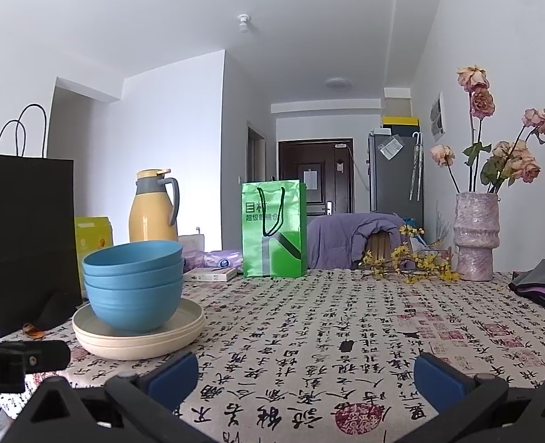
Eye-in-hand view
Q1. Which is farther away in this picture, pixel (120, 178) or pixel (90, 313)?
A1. Pixel (120, 178).

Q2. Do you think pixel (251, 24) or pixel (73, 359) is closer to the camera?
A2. Pixel (73, 359).

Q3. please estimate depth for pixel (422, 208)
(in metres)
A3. About 3.3m.

